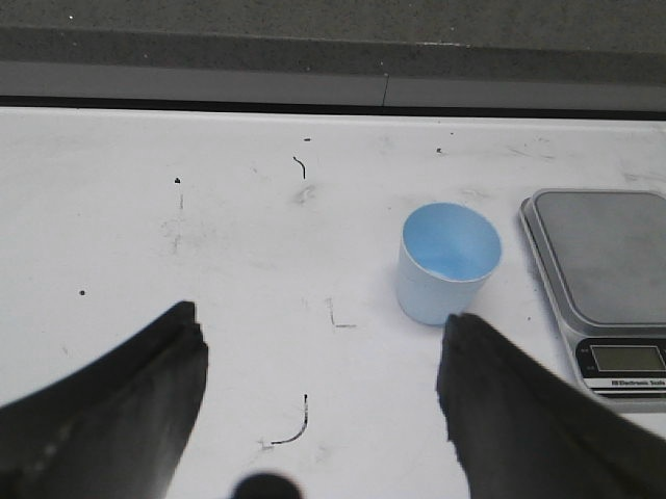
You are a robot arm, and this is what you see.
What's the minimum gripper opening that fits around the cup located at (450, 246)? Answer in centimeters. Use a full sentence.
In reality, the cup located at (450, 246) is 7.2 centimeters wide.
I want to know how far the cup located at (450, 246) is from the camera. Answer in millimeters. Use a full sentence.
The cup located at (450, 246) sits 432 millimeters from the camera.
